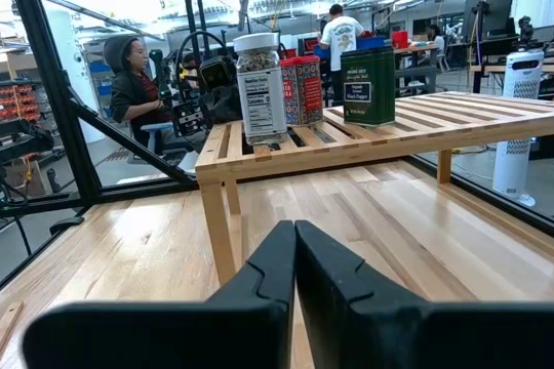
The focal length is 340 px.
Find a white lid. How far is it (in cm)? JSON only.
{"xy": [258, 40], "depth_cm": 33.7}
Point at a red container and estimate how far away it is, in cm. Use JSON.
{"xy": [301, 70], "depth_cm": 41.1}
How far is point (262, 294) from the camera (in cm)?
6.2
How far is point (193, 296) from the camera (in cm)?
39.5
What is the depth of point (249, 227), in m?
0.55
